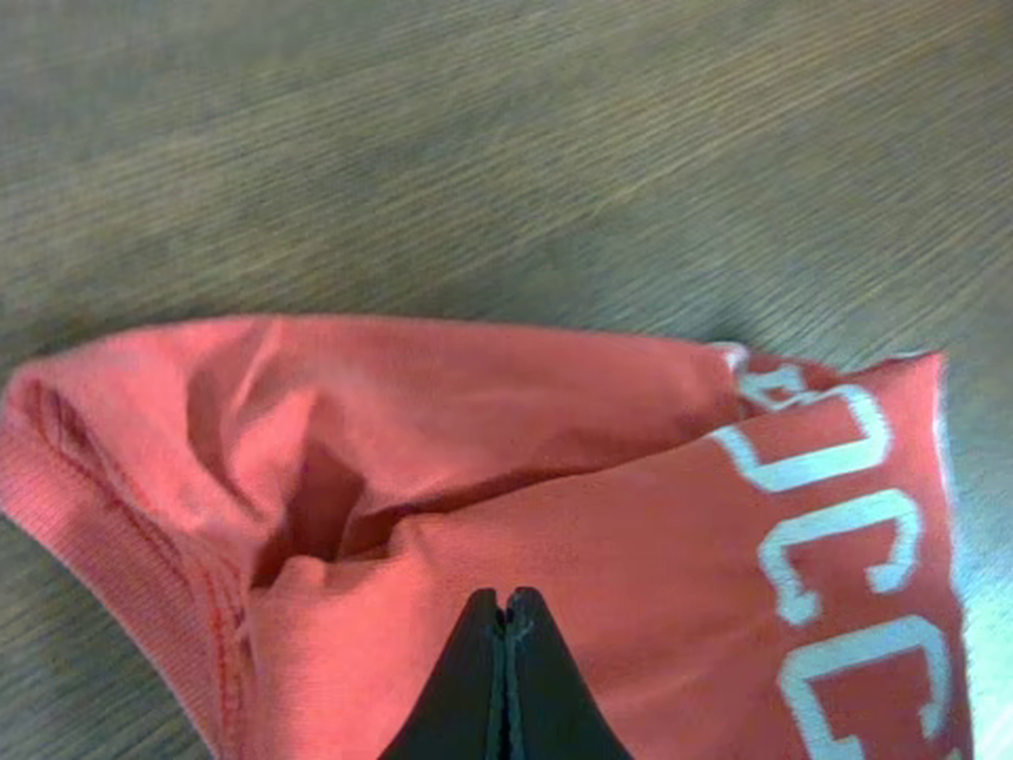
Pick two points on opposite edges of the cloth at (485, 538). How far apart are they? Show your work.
Physical size: about 22.3 cm
Opposite edges: (34, 538), (948, 538)
Size in the image = 948 - 34 = 914 px
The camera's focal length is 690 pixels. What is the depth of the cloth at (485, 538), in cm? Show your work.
Depth = focal length * physical size / size in the image = 690 * 22.3 / 914 = 16.8 cm
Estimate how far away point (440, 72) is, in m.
0.19
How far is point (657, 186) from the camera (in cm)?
21.5
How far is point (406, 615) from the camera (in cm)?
15.2
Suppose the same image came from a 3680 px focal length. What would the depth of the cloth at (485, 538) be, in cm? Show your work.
Depth = focal length * physical size / size in the image = 3680 * 22.3 / 914 = 89.8 cm
